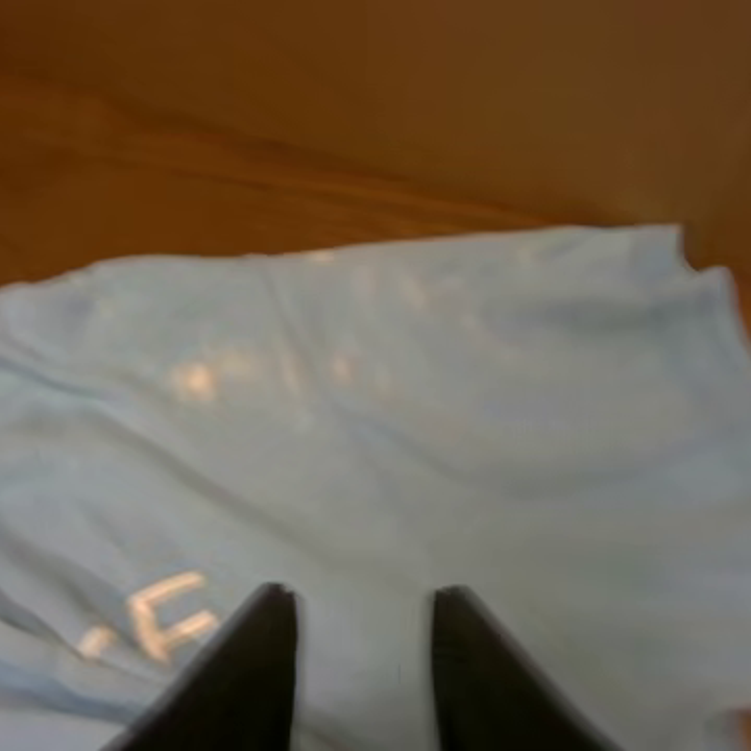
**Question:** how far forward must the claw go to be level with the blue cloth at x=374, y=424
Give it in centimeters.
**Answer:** 13.1

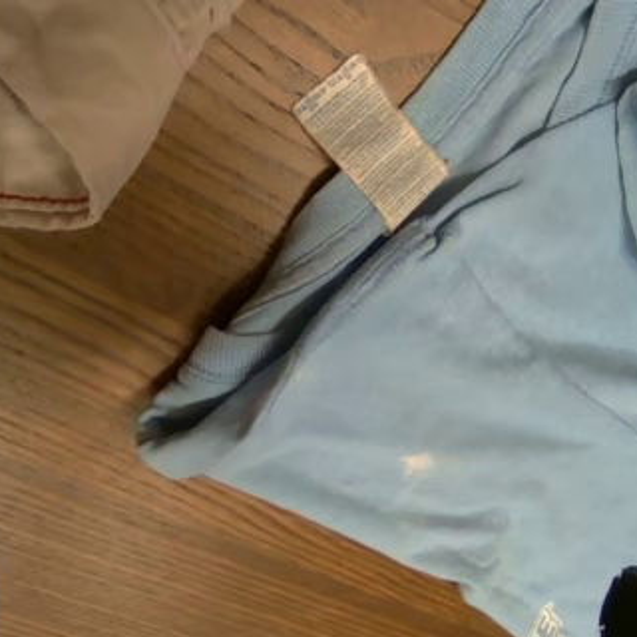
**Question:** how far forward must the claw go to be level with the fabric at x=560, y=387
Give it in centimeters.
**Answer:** 14.9

